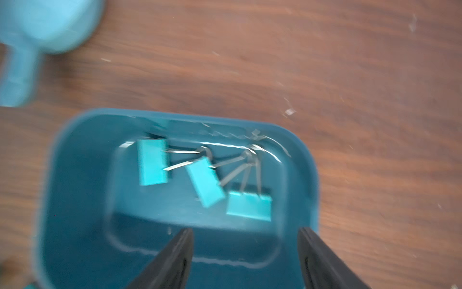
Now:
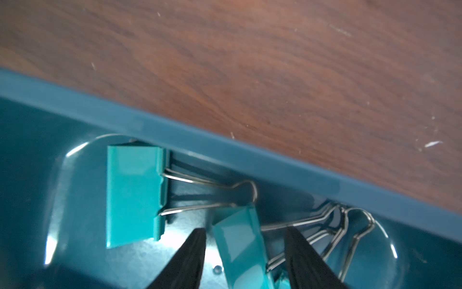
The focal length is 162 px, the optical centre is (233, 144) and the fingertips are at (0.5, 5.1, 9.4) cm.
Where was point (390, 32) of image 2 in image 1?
[256, 69]
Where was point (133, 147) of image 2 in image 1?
[149, 141]
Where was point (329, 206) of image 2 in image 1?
[246, 151]
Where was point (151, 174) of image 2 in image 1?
[159, 152]
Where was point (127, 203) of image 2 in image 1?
[151, 164]
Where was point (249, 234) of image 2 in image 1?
[206, 169]
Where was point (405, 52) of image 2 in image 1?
[265, 75]
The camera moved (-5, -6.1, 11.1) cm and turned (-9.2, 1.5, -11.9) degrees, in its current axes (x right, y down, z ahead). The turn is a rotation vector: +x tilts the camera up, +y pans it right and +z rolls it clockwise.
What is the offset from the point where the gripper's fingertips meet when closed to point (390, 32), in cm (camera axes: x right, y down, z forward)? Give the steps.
Same point in image 1: (256, 69)
Lens distortion: small
With the camera's turn undone = (256, 69) rotated by (9.2, -1.5, 11.9) degrees = (273, 42)
Parallax in x = 273 − 390 = -117 px
Pixels from centre = 273 − 233 = 40 px
Depth = (focal length × move right − pixels from centre × move ahead) ÷ parallax = (162 × (-5) − 40 × 11.1) ÷ (-117) = (-810 − 444) ÷ (-117) = -1254 ÷ (-117) = 10.7 cm
Right of the camera ≈ 10.4 cm
Down from the camera ≈ -6.9 cm
From the fingertips = (right, down, depth) − fingertips = (10.4, -6.9, 10.7) − (0.5, 5.1, 9.4) = (9.9, -12.0, 1.3) cm
Between the fingers? no
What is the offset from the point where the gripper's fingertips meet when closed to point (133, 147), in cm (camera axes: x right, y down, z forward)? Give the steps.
Same point in image 1: (149, 141)
Lens distortion: small
With the camera's turn undone = (149, 141) rotated by (9.2, -1.5, 11.9) degrees = (147, 96)
Parallax in y = 96 − 147 = -51 px
Pixels from centre = 96 − 144 = -48 px
Depth = (focal length × move down − pixels from centre × move ahead) ÷ parallax = (162 × (-6.1) − (-48) × 11.1) ÷ (-51) = (-988.2 − (-532.8)) ÷ (-51) = -455.4 ÷ (-51) = 8.9 cm
Right of the camera = (x − centre x) × depth ÷ focal length = (133 − 233) × 8.9 ÷ 162 = -5.5 cm
Down from the camera = (y − centre y) × depth ÷ focal length = (147 − 144) × 8.9 ÷ 162 = 0.2 cm
From the fingertips = (right, down, depth) − fingertips = (-5.5, 0.2, 8.9) − (0.5, 5.1, 9.4) = (-6.0, -4.9, -0.5) cm
Between the fingers? no
